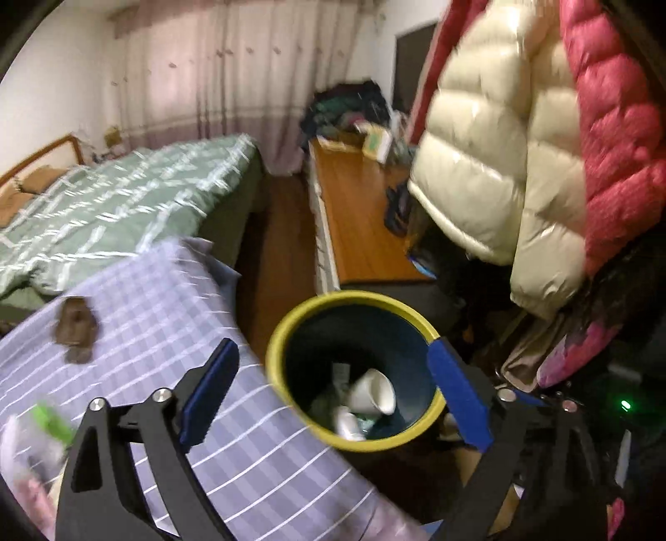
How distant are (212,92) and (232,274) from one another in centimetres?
264.7

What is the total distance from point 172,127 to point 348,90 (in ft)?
6.38

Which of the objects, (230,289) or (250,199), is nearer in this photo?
(230,289)

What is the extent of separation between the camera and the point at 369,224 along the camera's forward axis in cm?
82.1

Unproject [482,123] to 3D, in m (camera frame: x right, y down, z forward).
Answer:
(0.195, -0.194, 0.244)

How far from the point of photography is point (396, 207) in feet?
2.52

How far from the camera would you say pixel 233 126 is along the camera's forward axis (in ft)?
7.44

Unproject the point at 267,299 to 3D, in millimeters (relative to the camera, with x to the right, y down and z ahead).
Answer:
(-343, 134, 1360)

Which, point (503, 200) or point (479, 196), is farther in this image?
point (479, 196)

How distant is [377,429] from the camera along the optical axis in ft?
1.32

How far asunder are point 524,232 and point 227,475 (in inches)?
15.76

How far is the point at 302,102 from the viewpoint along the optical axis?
2.22 m

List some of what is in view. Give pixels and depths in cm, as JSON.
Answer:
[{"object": "table", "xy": [174, 299], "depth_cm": 28.0}, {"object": "cup", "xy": [374, 393], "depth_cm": 42.3}, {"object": "bin", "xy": [291, 324], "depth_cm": 33.7}]

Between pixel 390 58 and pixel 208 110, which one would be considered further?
pixel 208 110

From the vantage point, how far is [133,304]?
265mm

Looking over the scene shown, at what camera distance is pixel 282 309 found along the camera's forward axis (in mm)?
1317

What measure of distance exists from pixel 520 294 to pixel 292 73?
2.79 m

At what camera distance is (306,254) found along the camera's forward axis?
66.74 inches
